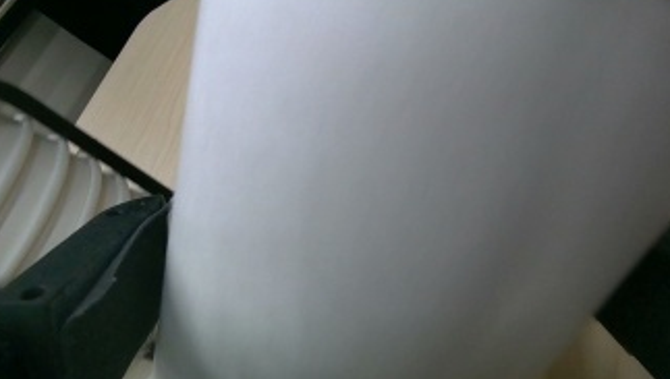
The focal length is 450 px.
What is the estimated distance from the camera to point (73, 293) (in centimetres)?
6.3

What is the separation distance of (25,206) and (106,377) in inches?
3.59

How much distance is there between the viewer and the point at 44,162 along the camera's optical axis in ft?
0.481

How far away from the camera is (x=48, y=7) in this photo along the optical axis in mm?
1191

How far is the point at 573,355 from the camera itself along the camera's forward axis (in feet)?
0.392

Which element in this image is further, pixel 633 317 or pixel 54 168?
pixel 54 168

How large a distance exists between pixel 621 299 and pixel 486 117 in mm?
51

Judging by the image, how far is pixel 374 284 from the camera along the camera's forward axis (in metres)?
0.062

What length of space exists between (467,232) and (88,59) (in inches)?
75.38

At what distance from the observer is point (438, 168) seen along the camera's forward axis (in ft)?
0.177

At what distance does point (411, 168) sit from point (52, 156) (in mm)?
143

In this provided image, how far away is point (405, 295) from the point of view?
62mm

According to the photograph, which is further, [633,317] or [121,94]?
[121,94]

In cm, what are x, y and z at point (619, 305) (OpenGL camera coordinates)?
(5.0, -2.1, -8.0)

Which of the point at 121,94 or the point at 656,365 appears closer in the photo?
the point at 656,365

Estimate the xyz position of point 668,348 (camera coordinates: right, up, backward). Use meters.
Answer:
(0.052, -0.025, -0.071)

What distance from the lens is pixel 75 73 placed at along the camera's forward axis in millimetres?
1609
